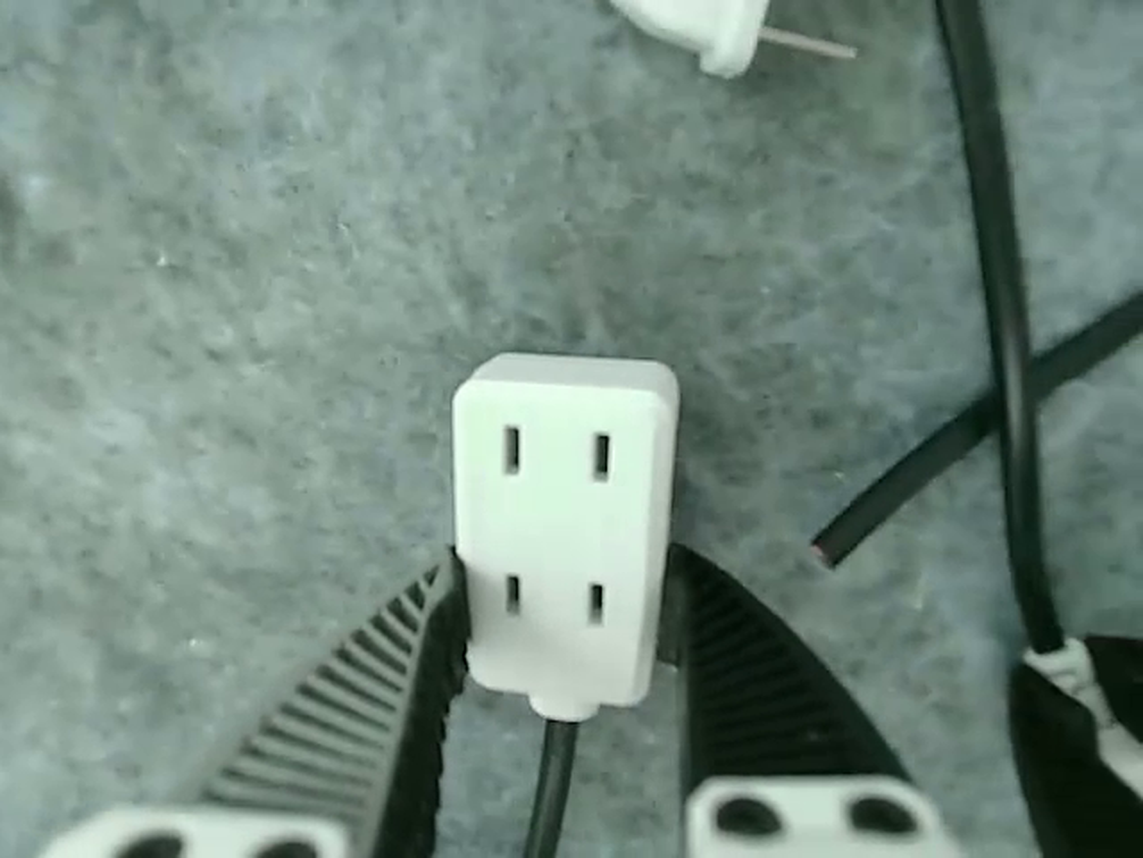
**Question:** For my lab report, what is the width of the white socket block?
(A) 0.06m
(B) 0.03m
**Answer:** B

**Question:** Along whichever side is longest, how long is the white socket block?
(A) 0.05m
(B) 0.14m
(C) 0.03m
(D) 0.09m
**Answer:** A

**Question:** What's the camera depth reading for the loose white two-prong plug?
(A) 0.15m
(B) 0.10m
(C) 0.22m
(D) 0.07m
**Answer:** B

**Question:** Can you tell how far the white socket block is from the camera?
(A) 0.11m
(B) 0.05m
(C) 0.23m
**Answer:** A

